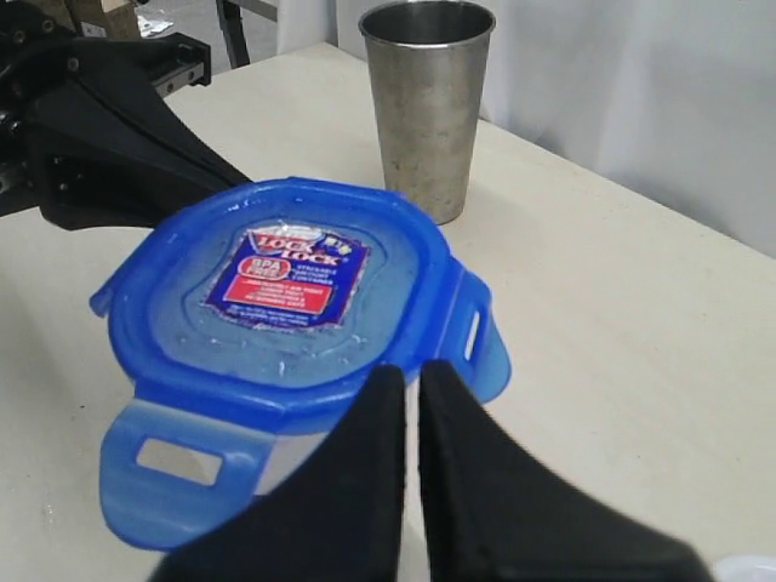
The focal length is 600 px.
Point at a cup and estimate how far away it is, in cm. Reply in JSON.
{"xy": [424, 102], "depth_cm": 39.5}
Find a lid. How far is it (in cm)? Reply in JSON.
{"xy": [285, 292], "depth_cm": 15.2}
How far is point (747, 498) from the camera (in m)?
0.298
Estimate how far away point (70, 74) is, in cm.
20.2
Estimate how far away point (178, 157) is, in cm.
20.1
